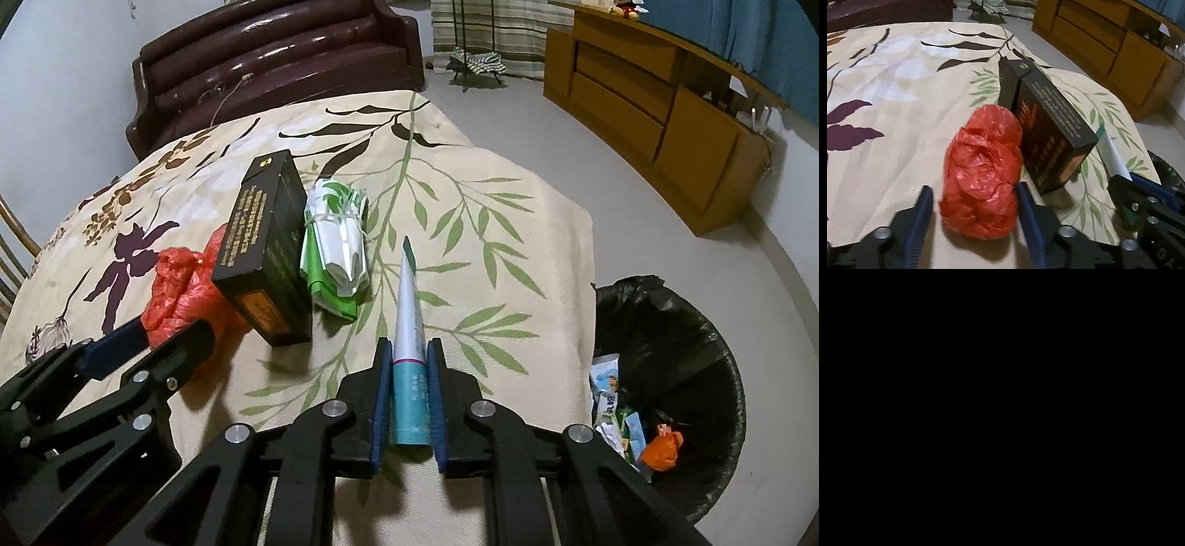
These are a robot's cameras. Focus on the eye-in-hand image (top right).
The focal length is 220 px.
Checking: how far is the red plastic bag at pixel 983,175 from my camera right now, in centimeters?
10.6 centimeters
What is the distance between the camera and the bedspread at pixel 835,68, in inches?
8.8 inches
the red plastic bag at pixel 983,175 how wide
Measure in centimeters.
4.1 centimeters
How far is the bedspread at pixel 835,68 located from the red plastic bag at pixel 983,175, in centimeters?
23.7 centimeters
